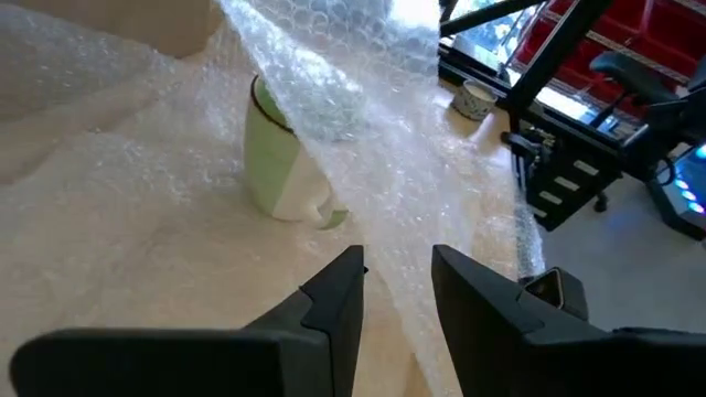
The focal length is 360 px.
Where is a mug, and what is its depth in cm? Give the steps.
Position in the image: (474, 99)
Edge pixels: (458, 91), (490, 109)
Size in the image = √((490 − 458)² + (109 − 91)²) = 37 px
True size ≈ 5.7 cm
Distance from the camera = focal length × true size ÷ size in the image = 360 × 5.7 ÷ 37 = 55.5 cm
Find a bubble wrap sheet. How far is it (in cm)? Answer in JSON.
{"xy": [140, 246], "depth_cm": 25.1}
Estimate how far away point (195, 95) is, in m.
0.38
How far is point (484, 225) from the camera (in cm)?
40.6
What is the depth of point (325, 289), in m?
0.07
